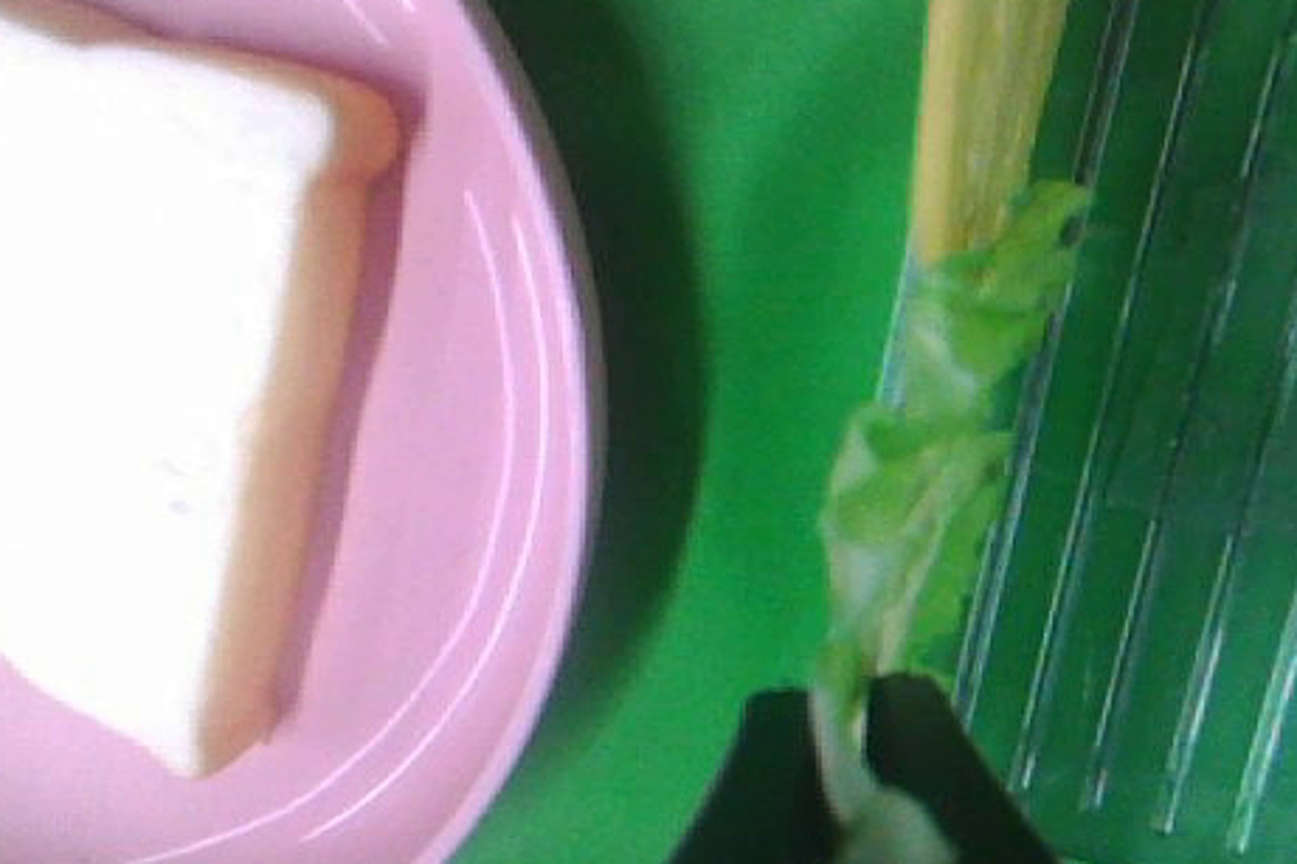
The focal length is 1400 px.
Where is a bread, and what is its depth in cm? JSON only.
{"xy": [144, 206], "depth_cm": 19.9}
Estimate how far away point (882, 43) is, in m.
0.200
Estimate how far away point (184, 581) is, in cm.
21.1
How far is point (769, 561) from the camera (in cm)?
21.8
